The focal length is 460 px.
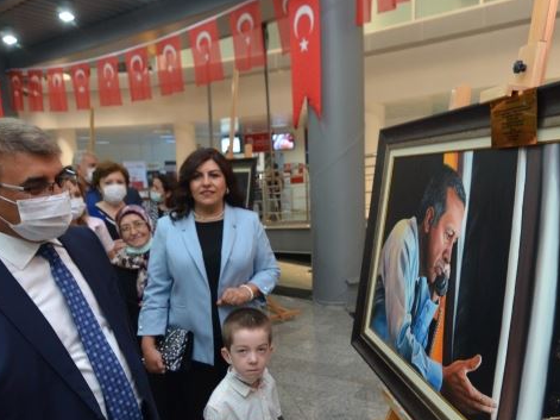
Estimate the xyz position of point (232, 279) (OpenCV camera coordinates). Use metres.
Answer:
(-0.20, 0.30, 1.94)

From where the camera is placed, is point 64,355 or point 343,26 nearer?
point 64,355

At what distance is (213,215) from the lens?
2026 millimetres

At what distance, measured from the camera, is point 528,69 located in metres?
0.93

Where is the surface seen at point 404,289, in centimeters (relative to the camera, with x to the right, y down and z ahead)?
(38, 24, 135)

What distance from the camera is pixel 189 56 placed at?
35.9ft

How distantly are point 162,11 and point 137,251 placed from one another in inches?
236

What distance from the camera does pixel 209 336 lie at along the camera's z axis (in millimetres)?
1896

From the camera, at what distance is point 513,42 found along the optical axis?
23.9 feet

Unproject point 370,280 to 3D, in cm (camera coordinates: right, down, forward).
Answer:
(33, 25, 160)

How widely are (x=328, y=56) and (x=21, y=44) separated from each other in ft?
25.2

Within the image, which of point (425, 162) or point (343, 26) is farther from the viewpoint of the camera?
point (343, 26)

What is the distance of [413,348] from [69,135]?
46.0 ft

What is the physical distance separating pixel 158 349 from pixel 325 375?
172cm

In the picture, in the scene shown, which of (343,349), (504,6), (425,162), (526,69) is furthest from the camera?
(504,6)

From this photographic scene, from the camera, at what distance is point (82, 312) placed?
119 centimetres

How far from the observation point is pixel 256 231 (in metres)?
2.07

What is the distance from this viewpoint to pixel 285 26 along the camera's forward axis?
5452 mm

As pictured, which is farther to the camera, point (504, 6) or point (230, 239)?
point (504, 6)

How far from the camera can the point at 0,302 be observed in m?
1.06

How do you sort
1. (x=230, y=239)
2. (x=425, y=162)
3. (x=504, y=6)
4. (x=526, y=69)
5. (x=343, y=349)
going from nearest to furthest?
(x=526, y=69) → (x=425, y=162) → (x=230, y=239) → (x=343, y=349) → (x=504, y=6)

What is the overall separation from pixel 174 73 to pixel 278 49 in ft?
9.21

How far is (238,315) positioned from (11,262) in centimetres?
63
